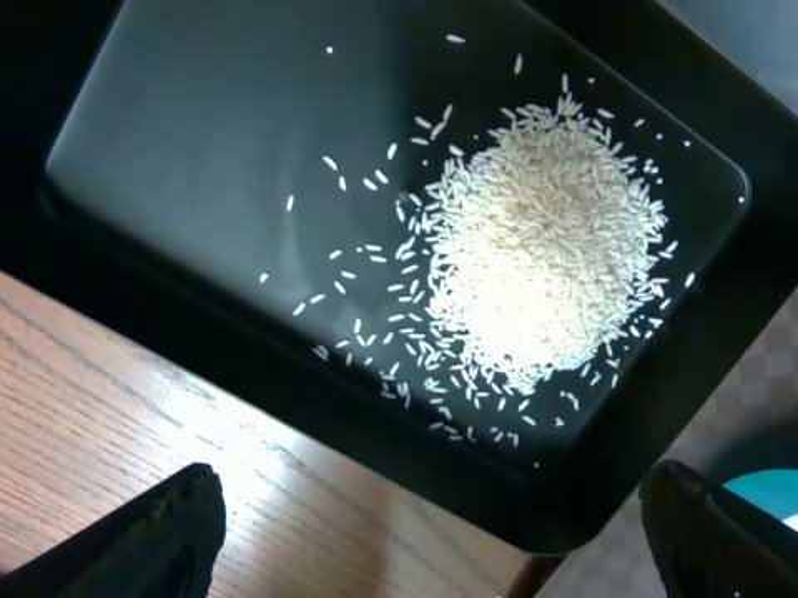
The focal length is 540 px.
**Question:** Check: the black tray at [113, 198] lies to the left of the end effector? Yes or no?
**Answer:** yes

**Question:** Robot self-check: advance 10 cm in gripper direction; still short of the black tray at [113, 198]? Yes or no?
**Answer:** yes

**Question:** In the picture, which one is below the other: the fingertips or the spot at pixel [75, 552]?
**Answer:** the spot at pixel [75, 552]

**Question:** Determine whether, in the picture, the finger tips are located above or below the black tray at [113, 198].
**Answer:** below

